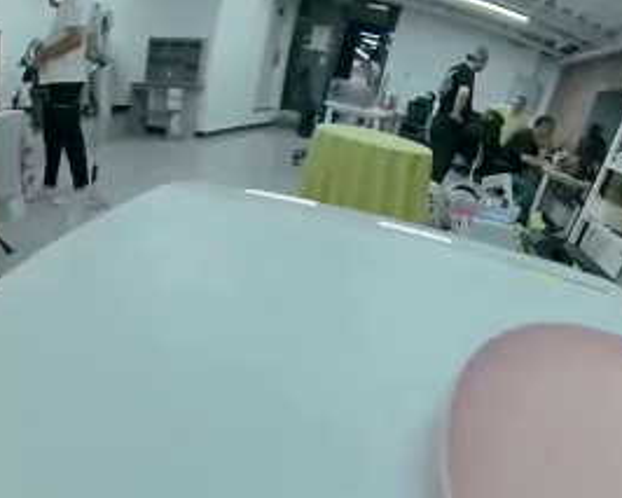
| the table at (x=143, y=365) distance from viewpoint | 0.6 feet |
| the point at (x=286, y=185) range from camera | 11.8 feet |
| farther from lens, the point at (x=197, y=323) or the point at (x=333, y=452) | the point at (x=197, y=323) |
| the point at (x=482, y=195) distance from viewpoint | 8.8 feet |
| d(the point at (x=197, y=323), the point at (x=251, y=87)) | 22.1 feet |
